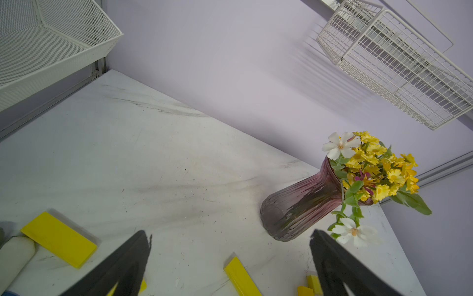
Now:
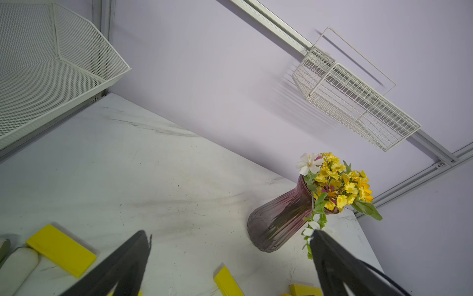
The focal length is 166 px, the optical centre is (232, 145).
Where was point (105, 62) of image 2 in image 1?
[93, 27]
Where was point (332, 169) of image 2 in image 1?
[369, 152]
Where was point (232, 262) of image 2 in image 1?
[244, 252]
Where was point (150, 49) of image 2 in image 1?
[149, 15]
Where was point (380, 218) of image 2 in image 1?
[429, 213]
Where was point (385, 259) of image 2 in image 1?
[412, 251]
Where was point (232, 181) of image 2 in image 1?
[244, 164]
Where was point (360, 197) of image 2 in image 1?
[407, 188]
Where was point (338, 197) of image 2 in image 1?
[378, 187]
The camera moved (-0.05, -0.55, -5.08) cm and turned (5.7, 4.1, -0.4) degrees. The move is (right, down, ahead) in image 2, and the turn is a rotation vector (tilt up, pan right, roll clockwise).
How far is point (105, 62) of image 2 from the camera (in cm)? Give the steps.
In image 1: (93, 27)
Lens distortion: small, but non-square pixels can throw off triangulation
Depth ~ 33.3 cm
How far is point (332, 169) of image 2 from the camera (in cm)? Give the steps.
In image 1: (369, 152)
Lens distortion: small
Corrected for the turn = (369, 152) rotated by (-5.7, -4.1, 0.4) degrees = (351, 169)
Parallax in x = 351 - 332 = 19 px
Pixels from centre = 351 - 232 = 119 px
Depth = (focal length * move right - pixels from centre * move ahead) / parallax = (166 * (-0.05) - 119 * (-5.08)) / 19 = (-8.3 - (-604.52)) / 19 = 596.22 / 19 = 31.4 cm
